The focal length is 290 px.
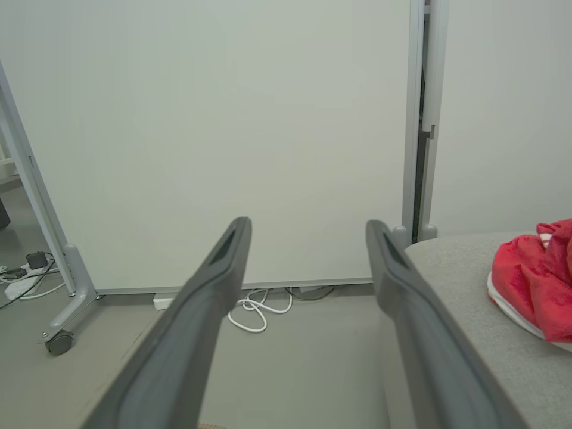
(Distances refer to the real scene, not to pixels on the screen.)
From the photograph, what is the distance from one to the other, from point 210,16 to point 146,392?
0.748 m

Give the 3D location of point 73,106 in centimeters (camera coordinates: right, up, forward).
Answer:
(-52.4, 26.6, 74.2)

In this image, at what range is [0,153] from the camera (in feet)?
7.785

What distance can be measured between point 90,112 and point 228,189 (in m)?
0.382

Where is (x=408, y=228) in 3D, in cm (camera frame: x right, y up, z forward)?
(33.4, -3.9, 77.4)

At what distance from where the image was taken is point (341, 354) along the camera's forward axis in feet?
2.332

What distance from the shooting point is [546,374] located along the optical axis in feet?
0.741

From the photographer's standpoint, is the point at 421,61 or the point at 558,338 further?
the point at 421,61

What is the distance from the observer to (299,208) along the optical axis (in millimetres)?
784

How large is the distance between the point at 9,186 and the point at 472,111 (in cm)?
340.8

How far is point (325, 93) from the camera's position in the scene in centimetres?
66.2

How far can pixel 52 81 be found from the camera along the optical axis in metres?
0.724

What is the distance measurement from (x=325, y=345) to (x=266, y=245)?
0.309 metres

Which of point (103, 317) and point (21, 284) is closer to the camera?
point (103, 317)

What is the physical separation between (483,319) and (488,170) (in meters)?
0.530

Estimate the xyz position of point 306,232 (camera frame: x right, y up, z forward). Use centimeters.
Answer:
(5.6, -4.9, 80.9)

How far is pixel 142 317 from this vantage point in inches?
36.74

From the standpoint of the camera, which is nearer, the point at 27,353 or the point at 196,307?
the point at 196,307

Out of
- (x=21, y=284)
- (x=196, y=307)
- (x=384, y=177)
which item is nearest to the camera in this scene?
(x=196, y=307)

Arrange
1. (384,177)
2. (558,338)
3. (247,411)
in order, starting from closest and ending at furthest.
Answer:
(558,338)
(247,411)
(384,177)

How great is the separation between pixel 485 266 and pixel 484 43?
0.506 m

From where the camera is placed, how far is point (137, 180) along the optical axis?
80.3 centimetres

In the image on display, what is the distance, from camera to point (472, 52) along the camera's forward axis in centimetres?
58.6
